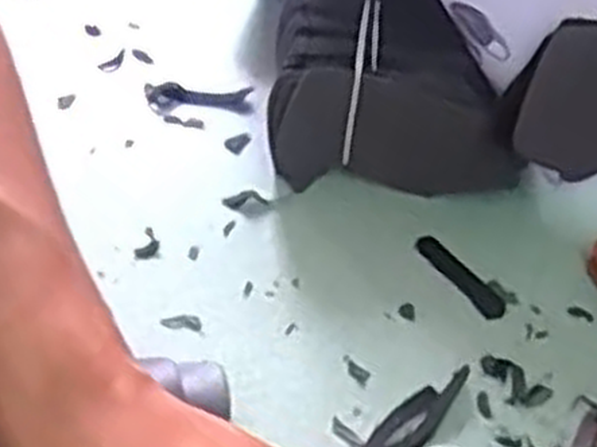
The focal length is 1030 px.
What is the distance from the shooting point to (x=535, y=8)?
0.546 meters

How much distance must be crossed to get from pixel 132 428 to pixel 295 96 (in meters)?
0.339

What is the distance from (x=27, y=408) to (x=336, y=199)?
369 mm

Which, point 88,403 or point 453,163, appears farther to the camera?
point 453,163

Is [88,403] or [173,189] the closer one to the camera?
[88,403]

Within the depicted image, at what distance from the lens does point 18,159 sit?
29.7cm

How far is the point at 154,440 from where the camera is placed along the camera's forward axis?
0.261 meters

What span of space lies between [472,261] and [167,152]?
0.634 ft

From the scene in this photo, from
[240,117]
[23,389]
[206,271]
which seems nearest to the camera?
[23,389]

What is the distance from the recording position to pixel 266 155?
62.7 centimetres

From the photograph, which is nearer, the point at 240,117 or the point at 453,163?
the point at 453,163

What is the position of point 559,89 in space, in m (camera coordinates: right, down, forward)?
(0.140, -0.071, 0.552)

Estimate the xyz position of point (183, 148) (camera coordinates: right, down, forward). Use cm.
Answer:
(-6.9, -4.5, 63.0)

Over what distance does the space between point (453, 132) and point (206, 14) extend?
0.235 metres

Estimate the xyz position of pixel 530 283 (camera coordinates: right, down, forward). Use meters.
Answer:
(0.130, 0.034, 0.575)

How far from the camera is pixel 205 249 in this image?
1.913ft

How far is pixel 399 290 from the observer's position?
0.573 meters

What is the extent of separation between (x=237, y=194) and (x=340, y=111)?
0.079m

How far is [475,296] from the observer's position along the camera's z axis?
57.4 centimetres

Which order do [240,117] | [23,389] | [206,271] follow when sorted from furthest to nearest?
[240,117] → [206,271] → [23,389]

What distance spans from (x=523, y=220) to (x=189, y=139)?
0.207 metres

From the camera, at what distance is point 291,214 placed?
60.3 centimetres

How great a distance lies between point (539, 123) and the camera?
1.813ft
